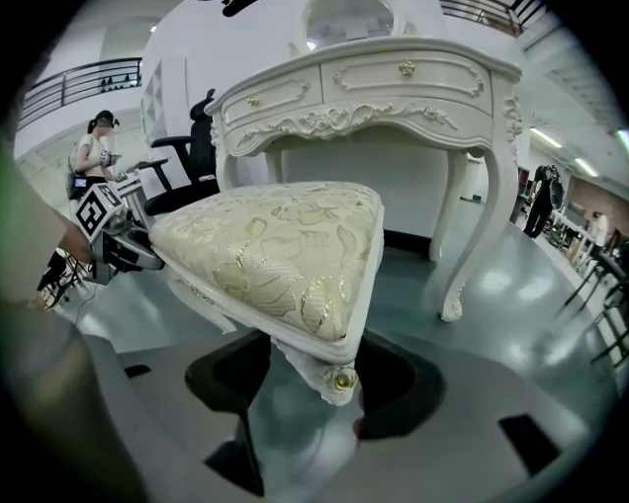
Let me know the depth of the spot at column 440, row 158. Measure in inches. Approximately 19.1 in.
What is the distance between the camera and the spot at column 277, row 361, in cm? About 37.0 cm from the camera.
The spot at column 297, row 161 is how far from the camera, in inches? About 31.1 in.
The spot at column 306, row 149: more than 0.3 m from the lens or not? yes
